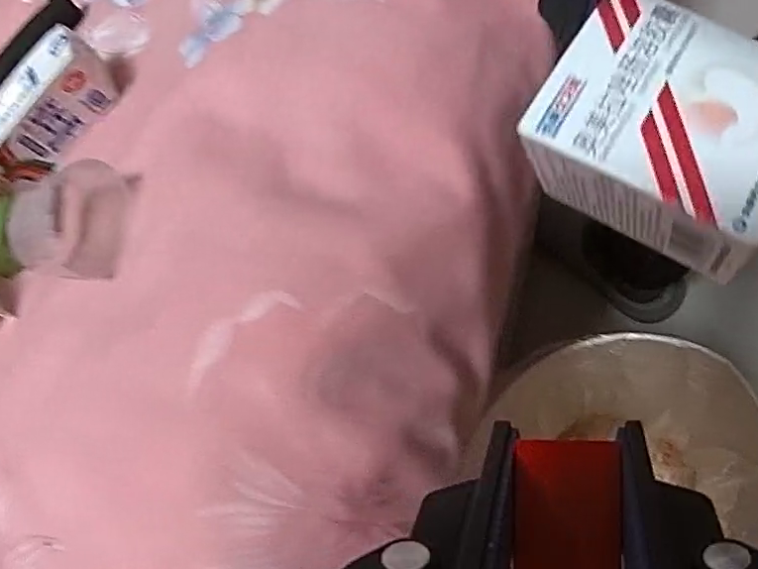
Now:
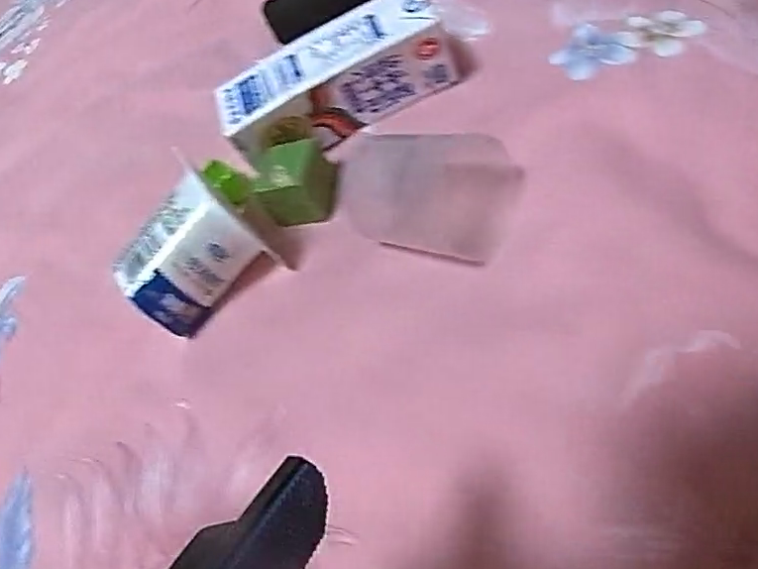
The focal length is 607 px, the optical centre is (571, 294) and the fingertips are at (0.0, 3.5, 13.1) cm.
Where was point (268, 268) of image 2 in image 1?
out of view
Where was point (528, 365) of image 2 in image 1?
[131, 363]
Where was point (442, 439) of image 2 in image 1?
[88, 444]
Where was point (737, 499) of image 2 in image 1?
[326, 460]
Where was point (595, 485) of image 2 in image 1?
[180, 467]
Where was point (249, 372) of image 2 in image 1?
out of view
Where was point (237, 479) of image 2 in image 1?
out of view
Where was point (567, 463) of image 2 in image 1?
[156, 450]
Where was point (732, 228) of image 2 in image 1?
[311, 175]
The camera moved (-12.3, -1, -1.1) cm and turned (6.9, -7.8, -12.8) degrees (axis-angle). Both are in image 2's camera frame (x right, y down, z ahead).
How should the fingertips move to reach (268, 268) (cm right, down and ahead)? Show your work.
Same point in image 1: out of view, so can't triangulate
Depth ≈ 25.6 cm
Right of the camera ≈ -14.1 cm
Down from the camera ≈ -1.2 cm
Offset = (right, down, depth) - fingertips = (-14.1, -1.2, 25.6) - (0.0, 3.5, 13.1) = (-14.1, -4.7, 12.5) cm
Between the fingers? no
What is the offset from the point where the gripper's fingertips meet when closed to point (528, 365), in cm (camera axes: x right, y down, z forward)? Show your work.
Same point in image 1: (131, 363)
Lens distortion: too large to triangulate
Depth ≈ 20.5 cm
Right of the camera = (x - centre x) × depth / focal length = (528 - 571) × 20.5 / 607 = -1.5 cm
Down from the camera = (y - centre y) × depth / focal length = (365 - 294) × 20.5 / 607 = 2.4 cm
Offset = (right, down, depth) - fingertips = (-1.5, 2.4, 20.5) - (0.0, 3.5, 13.1) = (-1.5, -1.1, 7.4) cm
Between the fingers? no
